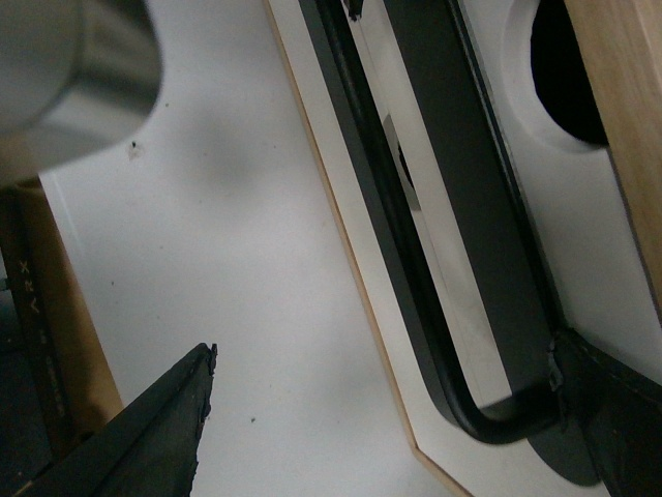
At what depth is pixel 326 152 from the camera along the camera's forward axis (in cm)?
26.7

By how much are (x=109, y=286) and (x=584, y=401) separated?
0.811 feet

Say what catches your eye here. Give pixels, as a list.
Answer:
- dark strip (31,300)

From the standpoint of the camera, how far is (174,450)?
0.08m

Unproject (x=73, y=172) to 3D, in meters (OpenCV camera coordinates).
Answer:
(-0.156, -0.049, 0.246)

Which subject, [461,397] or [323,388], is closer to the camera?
[461,397]

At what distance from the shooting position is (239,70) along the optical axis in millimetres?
279

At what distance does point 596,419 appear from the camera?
0.280 ft

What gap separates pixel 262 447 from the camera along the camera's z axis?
26.2cm

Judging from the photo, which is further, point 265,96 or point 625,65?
point 265,96

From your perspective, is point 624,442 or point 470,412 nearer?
point 624,442

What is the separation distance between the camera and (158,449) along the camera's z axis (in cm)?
7.5

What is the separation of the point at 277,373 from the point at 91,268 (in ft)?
0.43

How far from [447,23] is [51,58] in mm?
99

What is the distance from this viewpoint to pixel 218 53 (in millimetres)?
276

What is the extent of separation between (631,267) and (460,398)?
0.05 meters

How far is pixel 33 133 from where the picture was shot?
0.358 ft

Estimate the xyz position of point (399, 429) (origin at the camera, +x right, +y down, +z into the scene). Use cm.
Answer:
(4.8, 12.3, 28.7)
